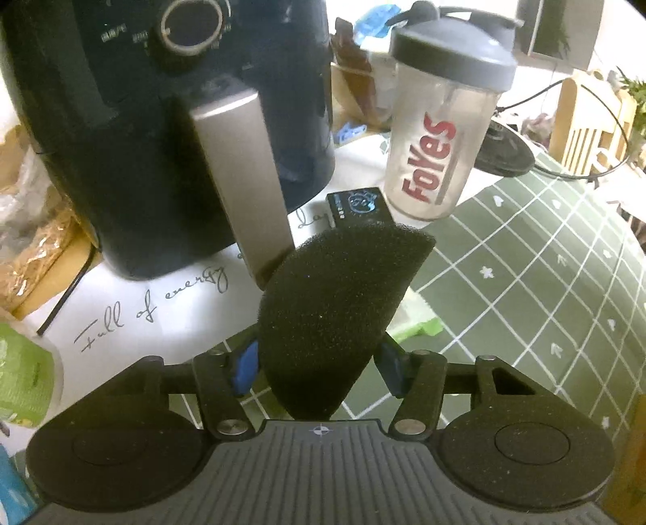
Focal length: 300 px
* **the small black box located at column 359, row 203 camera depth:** 25 cm
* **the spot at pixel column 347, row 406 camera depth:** 18 cm
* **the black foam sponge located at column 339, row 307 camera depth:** 12 cm
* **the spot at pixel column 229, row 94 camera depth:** 12 cm
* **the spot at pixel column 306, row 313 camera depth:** 12 cm
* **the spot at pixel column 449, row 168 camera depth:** 20 cm
